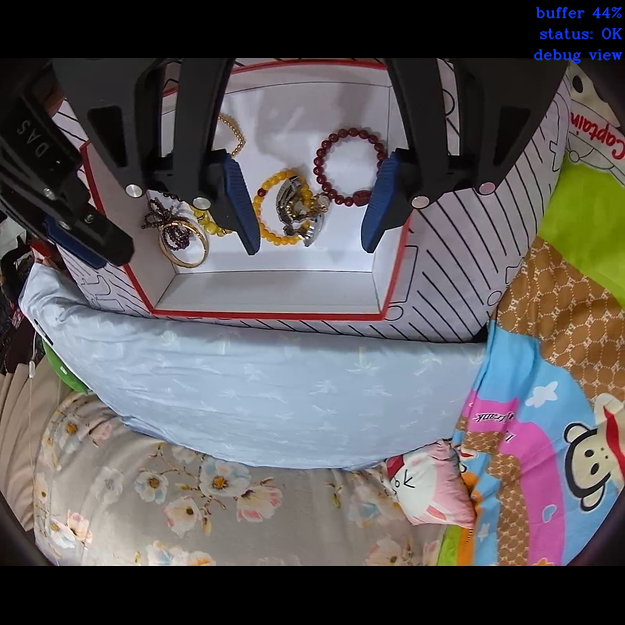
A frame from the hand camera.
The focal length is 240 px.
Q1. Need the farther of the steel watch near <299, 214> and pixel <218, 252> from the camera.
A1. pixel <218, 252>

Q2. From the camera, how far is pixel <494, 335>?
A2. approx. 26.8 cm

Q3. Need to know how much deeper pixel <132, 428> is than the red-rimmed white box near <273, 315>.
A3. approx. 58.9 cm

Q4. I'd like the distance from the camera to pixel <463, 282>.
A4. approx. 23.0 cm

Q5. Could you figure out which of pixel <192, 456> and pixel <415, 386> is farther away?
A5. pixel <192, 456>

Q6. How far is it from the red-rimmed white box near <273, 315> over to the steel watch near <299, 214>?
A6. approx. 8.7 cm

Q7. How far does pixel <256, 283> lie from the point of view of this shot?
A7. approx. 22.7 cm

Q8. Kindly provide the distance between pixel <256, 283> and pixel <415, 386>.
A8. approx. 27.4 cm

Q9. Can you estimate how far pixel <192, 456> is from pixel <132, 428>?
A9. approx. 32.8 cm

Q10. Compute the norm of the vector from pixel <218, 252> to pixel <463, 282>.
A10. approx. 26.6 cm

